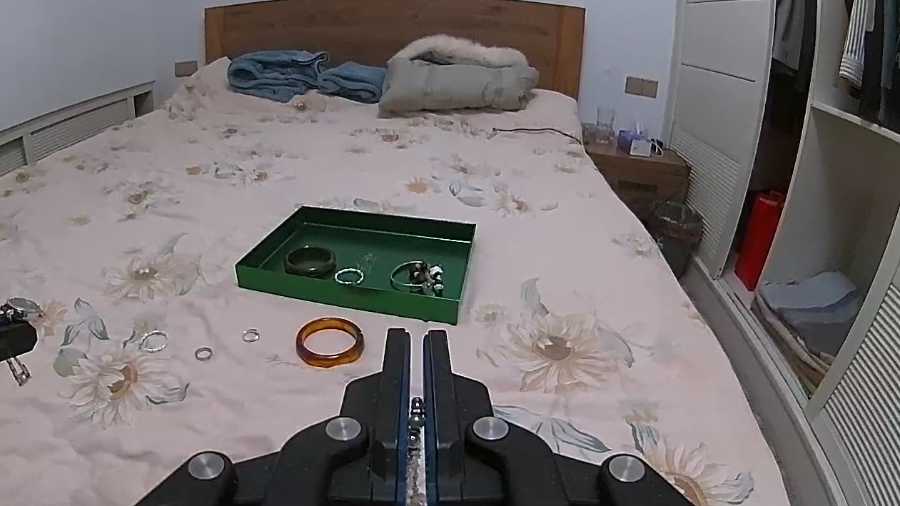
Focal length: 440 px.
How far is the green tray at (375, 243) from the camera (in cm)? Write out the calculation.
Physical size ≈ 31.1 cm
Edge pixels: (260, 242), (466, 275)
Size in the image = sqrt((466 - 260)^2 + (275 - 242)^2) = 209 px
Depth = focal length * physical size / size in the image = 440 * 31.1 / 209 = 65.5 cm
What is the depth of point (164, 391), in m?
0.38
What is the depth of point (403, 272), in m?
0.61
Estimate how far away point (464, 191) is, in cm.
91.5
